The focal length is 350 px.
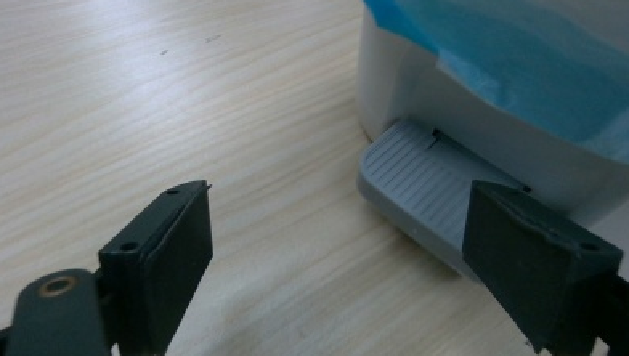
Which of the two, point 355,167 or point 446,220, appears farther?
point 355,167

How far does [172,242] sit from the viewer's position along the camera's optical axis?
0.073 meters

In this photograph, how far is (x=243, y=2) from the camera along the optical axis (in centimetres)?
25.5

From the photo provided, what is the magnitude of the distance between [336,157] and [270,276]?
0.067 metres

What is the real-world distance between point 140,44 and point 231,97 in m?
0.081

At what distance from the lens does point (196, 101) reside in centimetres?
19.2

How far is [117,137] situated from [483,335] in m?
0.185

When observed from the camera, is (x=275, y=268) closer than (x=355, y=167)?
Yes

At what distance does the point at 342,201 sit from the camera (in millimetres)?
158

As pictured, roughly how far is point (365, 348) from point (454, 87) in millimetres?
98

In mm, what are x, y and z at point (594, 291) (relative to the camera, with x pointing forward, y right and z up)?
(65, 52, -21)

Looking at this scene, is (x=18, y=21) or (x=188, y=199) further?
(x=18, y=21)

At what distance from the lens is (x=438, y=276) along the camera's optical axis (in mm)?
139

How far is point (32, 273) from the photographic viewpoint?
133 millimetres

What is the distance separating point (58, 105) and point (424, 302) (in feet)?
0.679

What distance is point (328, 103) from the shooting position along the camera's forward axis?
0.195m

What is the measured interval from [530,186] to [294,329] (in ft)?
0.316

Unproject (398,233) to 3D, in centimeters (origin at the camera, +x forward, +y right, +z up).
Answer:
(15.0, 3.6, -2.4)

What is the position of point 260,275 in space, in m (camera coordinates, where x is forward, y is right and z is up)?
(0.137, -0.021, -0.038)

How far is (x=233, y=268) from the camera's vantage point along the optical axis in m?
0.138

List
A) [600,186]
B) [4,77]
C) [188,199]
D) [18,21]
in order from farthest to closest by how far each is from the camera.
1. [18,21]
2. [4,77]
3. [600,186]
4. [188,199]

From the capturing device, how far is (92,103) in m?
0.187

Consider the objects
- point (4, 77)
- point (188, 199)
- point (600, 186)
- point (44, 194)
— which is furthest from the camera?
point (4, 77)
